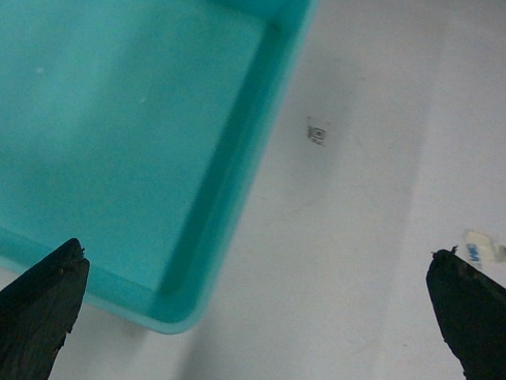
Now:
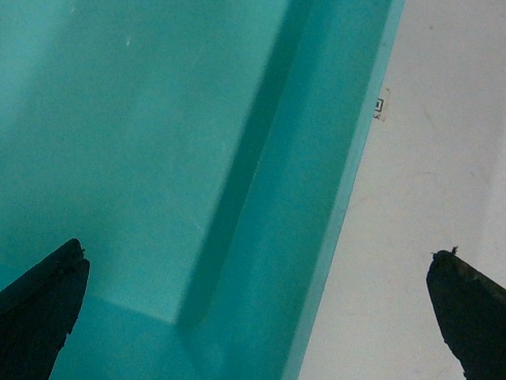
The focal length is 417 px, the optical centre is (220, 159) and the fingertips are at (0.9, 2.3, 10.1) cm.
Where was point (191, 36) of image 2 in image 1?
[186, 86]
